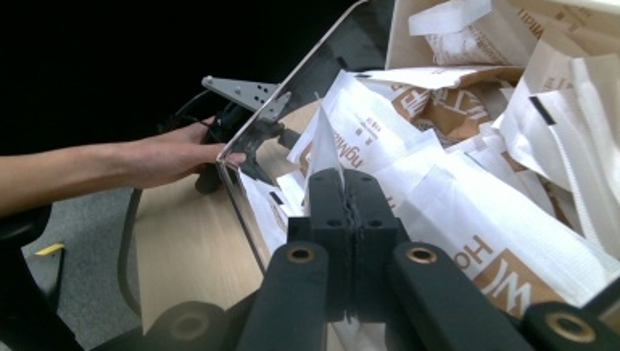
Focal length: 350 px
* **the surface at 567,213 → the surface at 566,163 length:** 19 millimetres
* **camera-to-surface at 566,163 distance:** 94 millimetres
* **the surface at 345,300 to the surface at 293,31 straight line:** 650 millimetres
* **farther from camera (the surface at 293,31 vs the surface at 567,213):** The surface at 293,31
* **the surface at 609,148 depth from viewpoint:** 92 millimetres
